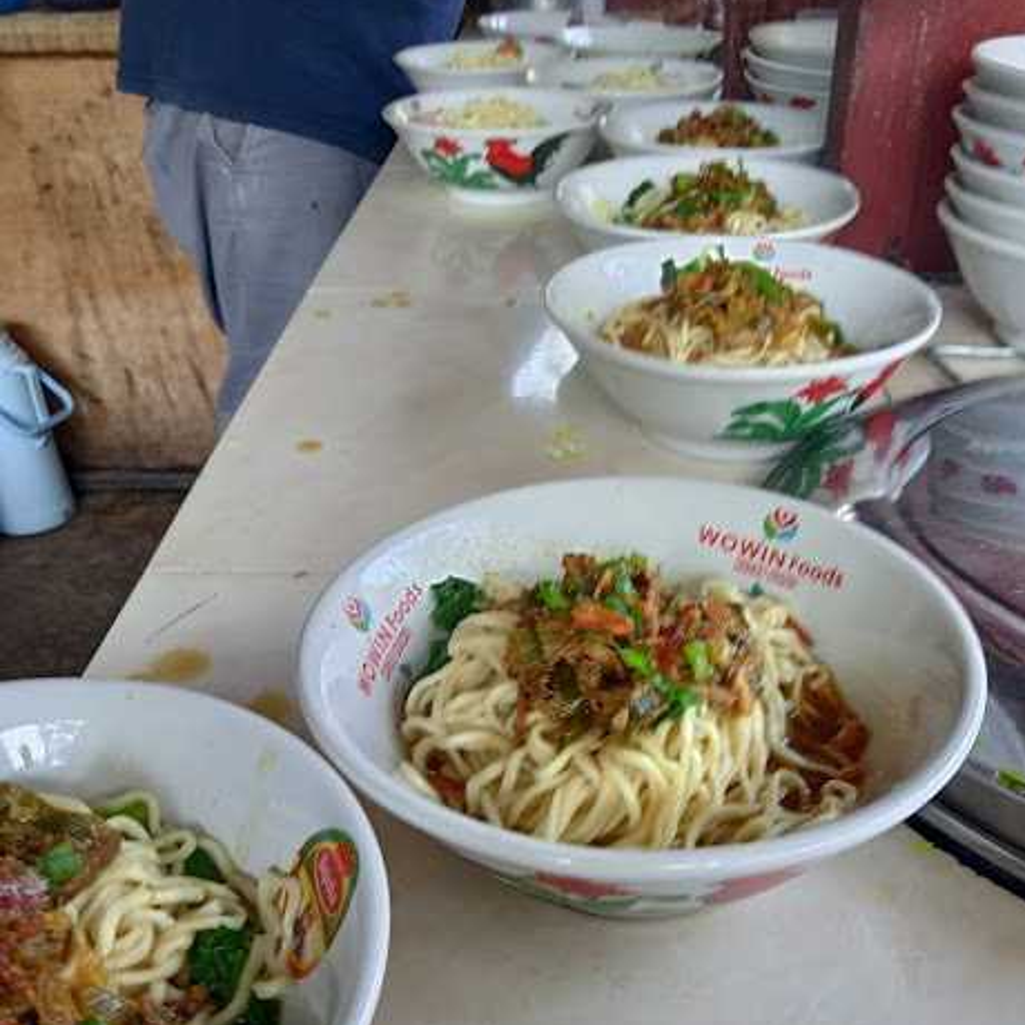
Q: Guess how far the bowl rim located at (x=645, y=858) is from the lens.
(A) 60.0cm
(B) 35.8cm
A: B
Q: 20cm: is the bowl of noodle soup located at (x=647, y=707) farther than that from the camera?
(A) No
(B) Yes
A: B
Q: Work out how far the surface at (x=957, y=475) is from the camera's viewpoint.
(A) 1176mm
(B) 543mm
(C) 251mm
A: B
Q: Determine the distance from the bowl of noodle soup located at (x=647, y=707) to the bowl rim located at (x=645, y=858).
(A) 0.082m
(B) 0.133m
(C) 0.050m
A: A
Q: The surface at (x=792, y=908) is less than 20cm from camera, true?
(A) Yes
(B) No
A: B
